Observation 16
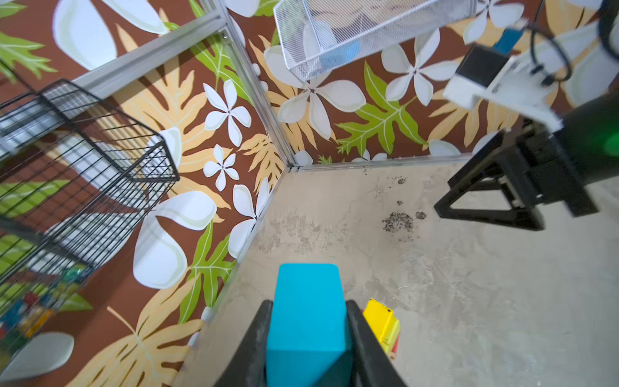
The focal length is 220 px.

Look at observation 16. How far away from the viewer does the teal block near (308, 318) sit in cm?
8.2 cm
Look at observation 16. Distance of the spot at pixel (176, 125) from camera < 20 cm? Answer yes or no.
no
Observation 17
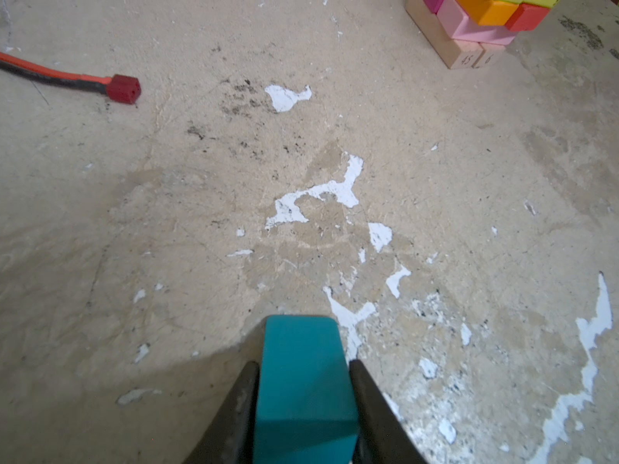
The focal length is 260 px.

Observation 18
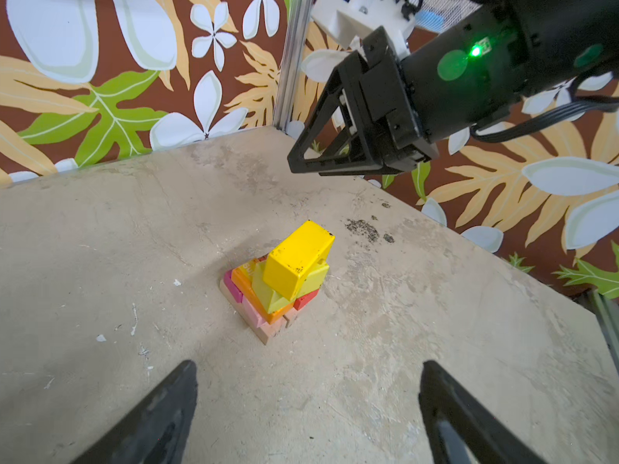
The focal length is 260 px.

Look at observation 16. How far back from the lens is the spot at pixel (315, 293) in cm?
9.2 cm
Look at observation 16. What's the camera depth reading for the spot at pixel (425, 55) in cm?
41.6 cm
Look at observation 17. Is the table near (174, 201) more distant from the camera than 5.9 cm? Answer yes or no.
yes
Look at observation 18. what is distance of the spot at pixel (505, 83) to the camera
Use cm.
14.2 cm
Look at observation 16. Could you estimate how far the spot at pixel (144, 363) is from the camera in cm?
36.5 cm
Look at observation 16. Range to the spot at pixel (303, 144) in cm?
69.2 cm
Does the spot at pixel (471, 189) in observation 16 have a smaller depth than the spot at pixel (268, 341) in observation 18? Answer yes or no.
yes
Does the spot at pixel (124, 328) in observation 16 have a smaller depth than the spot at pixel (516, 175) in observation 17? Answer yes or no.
no
